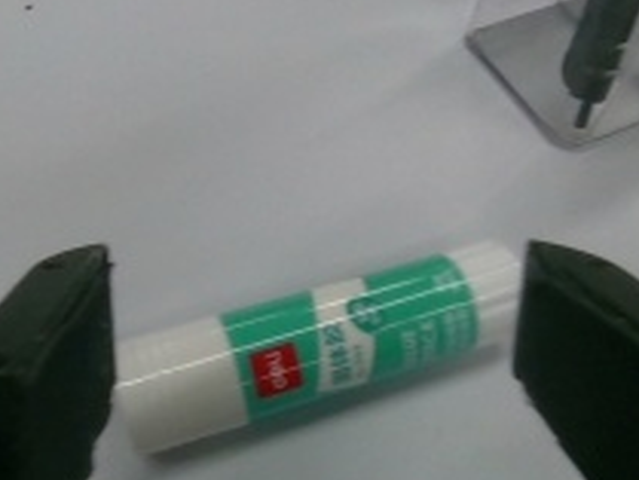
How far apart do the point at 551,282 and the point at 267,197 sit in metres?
0.114

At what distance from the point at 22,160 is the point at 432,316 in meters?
0.128

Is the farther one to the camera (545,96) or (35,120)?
(545,96)

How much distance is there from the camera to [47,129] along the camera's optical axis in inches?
7.88

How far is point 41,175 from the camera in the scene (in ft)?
0.625

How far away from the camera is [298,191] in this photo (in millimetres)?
197

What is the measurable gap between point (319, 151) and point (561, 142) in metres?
0.077

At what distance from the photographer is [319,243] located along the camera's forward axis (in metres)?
0.189

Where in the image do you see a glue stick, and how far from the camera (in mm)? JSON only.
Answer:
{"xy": [319, 340], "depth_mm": 146}

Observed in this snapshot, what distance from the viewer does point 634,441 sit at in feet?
0.257

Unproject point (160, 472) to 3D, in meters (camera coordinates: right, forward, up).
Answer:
(-0.037, 0.150, -0.054)

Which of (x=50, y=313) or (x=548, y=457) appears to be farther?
(x=548, y=457)

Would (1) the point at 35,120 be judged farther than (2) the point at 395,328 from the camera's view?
Yes

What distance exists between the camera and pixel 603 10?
0.611 ft

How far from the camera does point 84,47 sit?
0.724ft

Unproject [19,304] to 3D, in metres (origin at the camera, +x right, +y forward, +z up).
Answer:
(-0.036, 0.077, -0.008)

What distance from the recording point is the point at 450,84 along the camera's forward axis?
8.95 inches

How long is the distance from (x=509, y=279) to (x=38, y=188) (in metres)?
0.132
